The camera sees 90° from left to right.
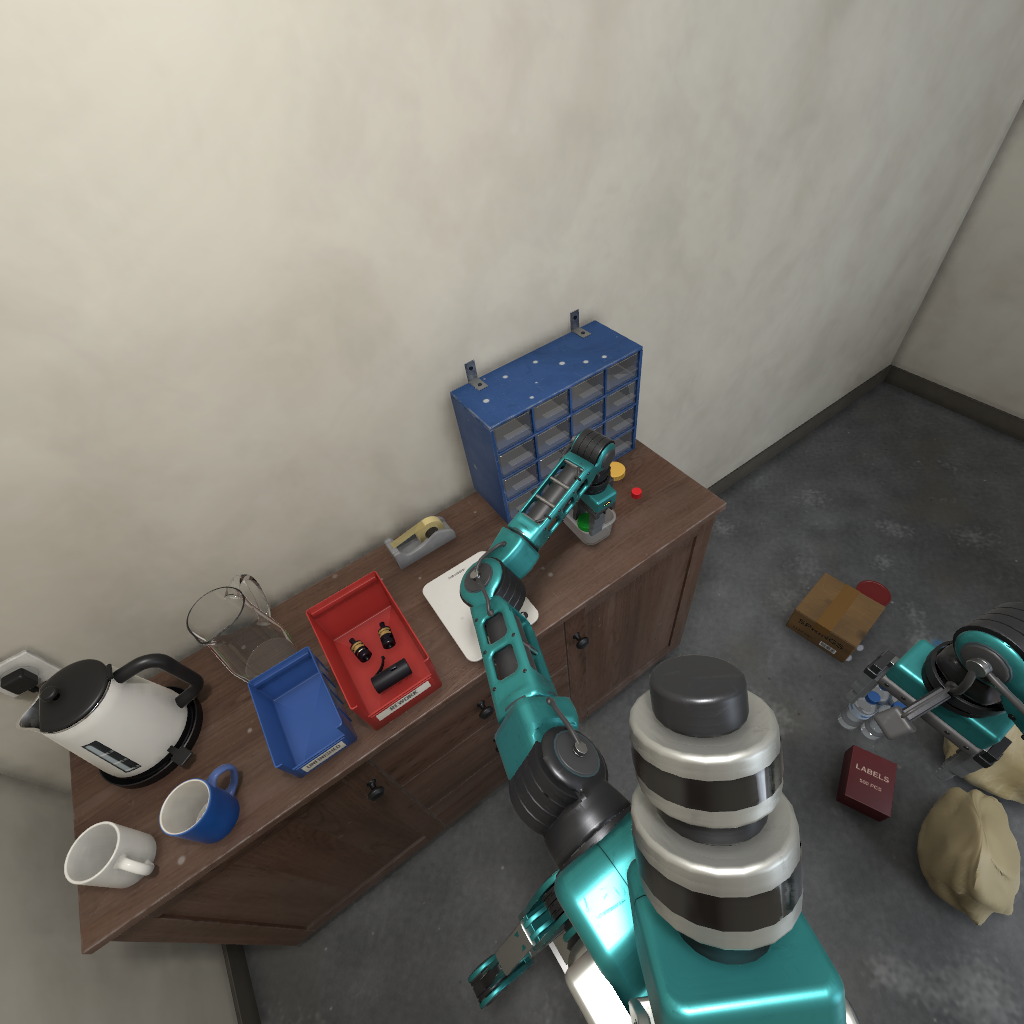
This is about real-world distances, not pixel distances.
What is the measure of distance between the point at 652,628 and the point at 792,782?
61.2cm

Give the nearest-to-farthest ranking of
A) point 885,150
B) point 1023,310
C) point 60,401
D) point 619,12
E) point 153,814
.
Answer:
point 60,401
point 619,12
point 153,814
point 885,150
point 1023,310

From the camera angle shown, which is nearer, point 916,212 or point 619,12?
point 619,12

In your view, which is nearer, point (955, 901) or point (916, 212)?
point (955, 901)

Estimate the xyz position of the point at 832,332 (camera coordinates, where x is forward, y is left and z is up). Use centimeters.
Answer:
(195.1, -121.9, 68.2)

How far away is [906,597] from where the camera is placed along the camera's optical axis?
5.984 ft

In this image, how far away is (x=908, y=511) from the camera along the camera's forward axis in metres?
2.057

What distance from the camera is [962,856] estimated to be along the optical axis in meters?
1.176

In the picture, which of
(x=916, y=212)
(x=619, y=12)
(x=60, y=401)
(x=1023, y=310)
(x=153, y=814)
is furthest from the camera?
(x=1023, y=310)

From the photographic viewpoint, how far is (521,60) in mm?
792

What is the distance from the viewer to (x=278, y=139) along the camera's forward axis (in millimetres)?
682

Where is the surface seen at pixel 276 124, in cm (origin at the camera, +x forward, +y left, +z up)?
(67.2, 30.8, 50.7)

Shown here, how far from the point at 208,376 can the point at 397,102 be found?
491mm

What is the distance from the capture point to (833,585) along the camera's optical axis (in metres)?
1.756

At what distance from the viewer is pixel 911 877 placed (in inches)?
52.35

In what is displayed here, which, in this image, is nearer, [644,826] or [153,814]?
[644,826]

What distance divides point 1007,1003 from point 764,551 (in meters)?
1.291

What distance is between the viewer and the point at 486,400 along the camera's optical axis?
41.36 inches

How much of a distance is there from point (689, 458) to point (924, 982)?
1506 millimetres

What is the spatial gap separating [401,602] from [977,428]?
2670mm

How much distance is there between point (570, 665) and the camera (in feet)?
4.141

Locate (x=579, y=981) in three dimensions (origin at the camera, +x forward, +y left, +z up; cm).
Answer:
(43.6, -5.7, -39.9)

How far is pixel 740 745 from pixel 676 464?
65.89 inches
